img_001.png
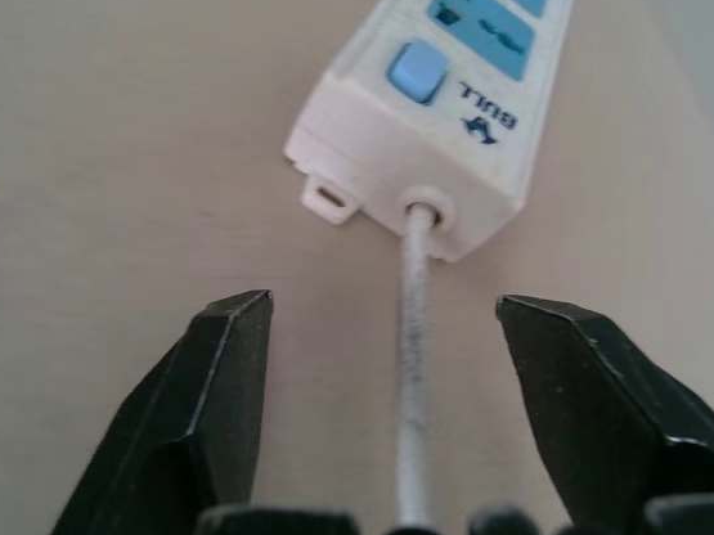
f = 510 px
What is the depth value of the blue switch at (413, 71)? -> ~12.0 centimetres.
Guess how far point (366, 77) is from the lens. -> ~11.7 centimetres.
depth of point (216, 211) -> ~12.2 centimetres.
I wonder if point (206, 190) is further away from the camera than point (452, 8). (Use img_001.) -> No.
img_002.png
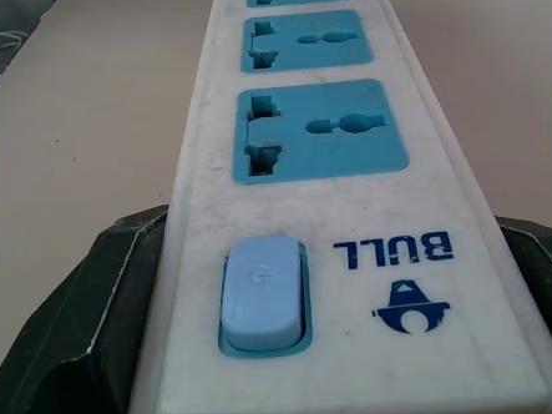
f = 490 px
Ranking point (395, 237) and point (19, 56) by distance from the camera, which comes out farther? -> Point (19, 56).
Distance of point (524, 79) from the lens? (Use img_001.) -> ~15.0 centimetres.
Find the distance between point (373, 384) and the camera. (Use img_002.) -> ~6.1 centimetres.
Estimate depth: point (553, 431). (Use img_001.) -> ~8.1 centimetres.
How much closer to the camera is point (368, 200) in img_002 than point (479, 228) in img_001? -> 5.0 centimetres.
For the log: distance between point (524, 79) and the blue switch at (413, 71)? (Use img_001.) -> ~4.8 centimetres.
